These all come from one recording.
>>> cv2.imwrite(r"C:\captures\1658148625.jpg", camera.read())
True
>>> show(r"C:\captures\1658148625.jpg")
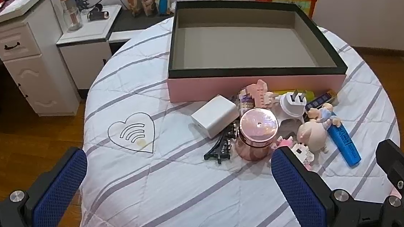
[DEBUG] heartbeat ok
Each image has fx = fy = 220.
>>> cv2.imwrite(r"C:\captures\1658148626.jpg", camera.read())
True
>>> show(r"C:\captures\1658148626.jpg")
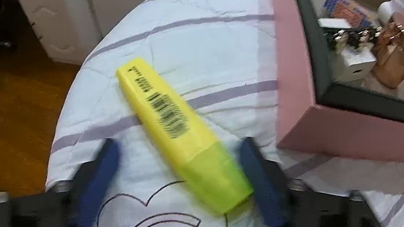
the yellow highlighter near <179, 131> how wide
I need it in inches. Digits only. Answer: 1.1
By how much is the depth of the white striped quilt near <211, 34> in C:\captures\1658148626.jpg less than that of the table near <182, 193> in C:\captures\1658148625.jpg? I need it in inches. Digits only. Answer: 2.3
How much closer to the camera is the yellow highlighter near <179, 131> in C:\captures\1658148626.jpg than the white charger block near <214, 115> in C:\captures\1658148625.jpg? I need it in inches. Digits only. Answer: 6.6
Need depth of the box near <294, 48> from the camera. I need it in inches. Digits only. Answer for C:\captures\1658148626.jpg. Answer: 4.6
